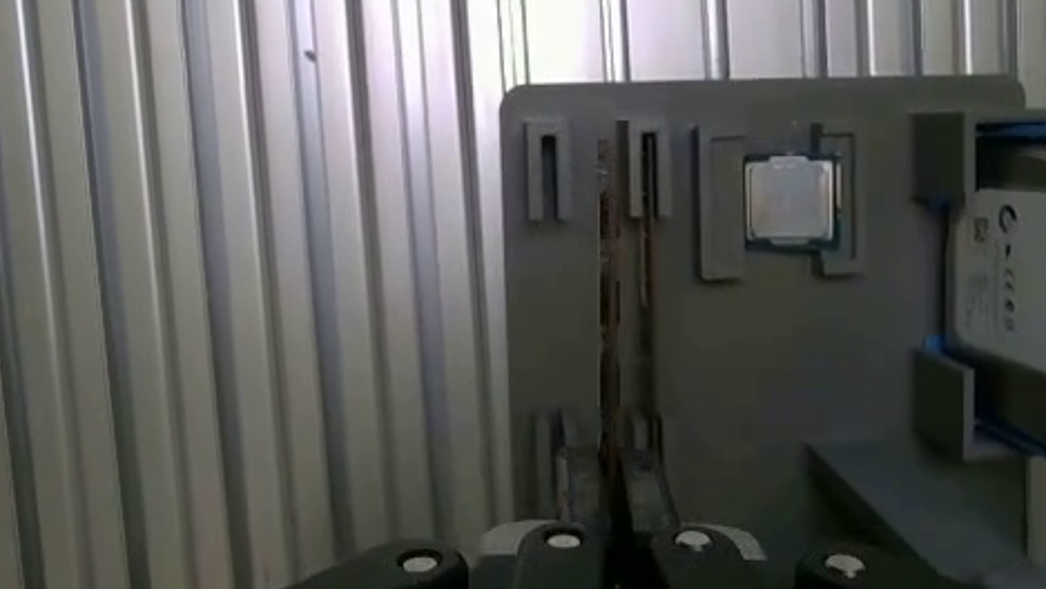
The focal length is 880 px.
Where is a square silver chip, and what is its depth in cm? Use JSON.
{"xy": [790, 186], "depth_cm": 32.7}
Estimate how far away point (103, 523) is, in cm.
33.6
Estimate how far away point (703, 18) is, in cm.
33.9
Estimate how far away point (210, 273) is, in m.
0.333
